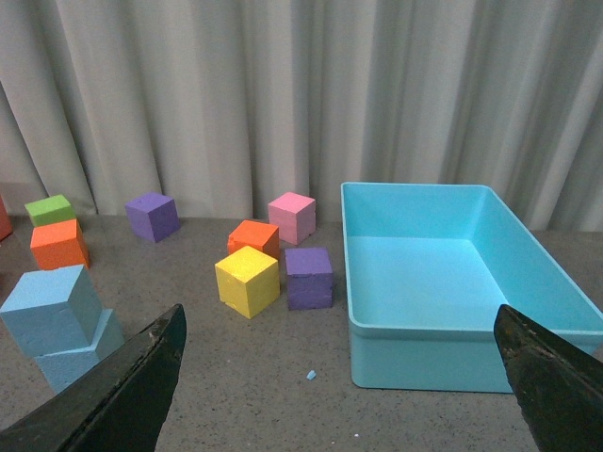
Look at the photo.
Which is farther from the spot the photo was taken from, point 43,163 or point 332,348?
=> Point 43,163
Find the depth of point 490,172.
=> About 0.673 m
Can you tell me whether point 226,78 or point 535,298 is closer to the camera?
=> Point 535,298
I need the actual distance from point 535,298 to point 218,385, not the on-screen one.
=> About 0.379 m
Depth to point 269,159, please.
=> About 0.689 m
